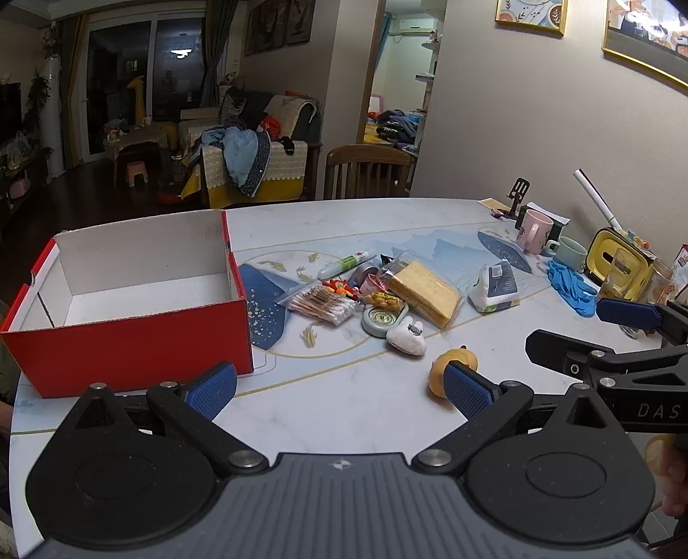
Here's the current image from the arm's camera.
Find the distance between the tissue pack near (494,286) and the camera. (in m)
0.49m
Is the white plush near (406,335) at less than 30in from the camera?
yes
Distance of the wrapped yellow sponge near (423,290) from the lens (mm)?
464mm
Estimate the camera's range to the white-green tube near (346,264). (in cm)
54cm
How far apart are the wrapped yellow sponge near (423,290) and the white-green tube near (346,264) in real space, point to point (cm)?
14cm
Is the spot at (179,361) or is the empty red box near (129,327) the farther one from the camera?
the spot at (179,361)
